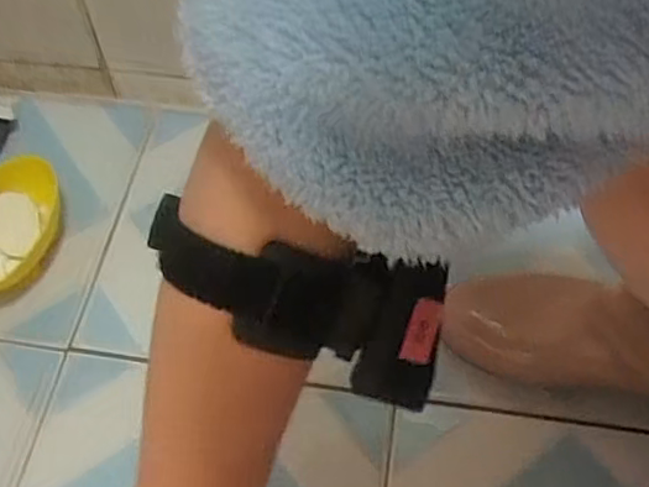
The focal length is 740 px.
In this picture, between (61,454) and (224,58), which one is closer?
(224,58)

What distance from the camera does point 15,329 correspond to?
0.57 m

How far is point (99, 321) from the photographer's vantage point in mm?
578

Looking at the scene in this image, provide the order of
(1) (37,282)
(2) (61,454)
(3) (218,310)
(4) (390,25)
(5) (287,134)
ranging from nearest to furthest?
(4) (390,25) < (5) (287,134) < (3) (218,310) < (2) (61,454) < (1) (37,282)

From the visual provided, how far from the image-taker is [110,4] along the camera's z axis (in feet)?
2.04

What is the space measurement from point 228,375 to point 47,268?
1.269 feet

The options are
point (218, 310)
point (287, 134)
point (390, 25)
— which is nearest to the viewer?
point (390, 25)

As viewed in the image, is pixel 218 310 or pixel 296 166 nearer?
pixel 296 166

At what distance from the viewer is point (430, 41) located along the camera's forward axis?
6.73 inches

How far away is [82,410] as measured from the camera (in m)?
0.54

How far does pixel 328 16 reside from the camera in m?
0.18

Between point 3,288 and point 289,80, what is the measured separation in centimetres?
45.1

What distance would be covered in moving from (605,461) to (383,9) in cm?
43.5

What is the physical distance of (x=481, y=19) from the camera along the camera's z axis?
16.8 centimetres

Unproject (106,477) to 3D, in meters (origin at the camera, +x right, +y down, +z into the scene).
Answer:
(-0.150, 0.162, 0.511)

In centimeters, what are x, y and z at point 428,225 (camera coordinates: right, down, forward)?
(2.8, -0.5, 19.7)

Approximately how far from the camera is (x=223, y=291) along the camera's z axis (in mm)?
242

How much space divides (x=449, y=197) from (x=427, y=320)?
88 mm

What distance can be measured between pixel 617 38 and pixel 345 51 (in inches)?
2.38

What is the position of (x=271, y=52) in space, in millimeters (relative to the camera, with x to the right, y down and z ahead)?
(-13, -48, 187)

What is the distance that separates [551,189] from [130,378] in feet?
1.39

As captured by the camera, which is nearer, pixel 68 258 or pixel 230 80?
pixel 230 80

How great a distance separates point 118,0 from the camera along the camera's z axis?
0.62m
